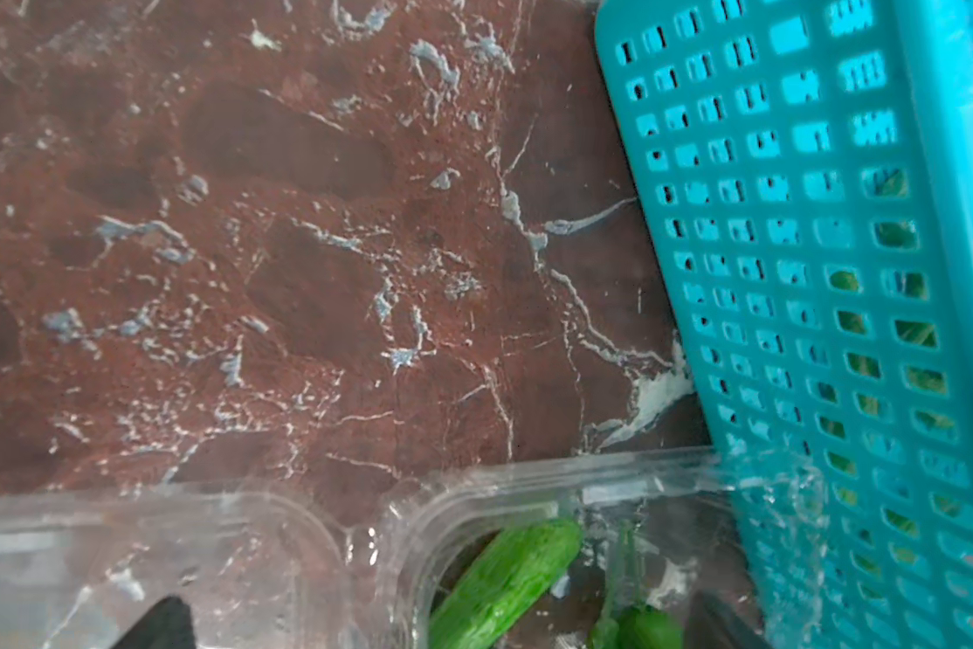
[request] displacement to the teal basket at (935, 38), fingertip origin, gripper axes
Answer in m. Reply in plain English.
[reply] Shift 0.078 m right, 0.079 m up and 0.036 m forward.
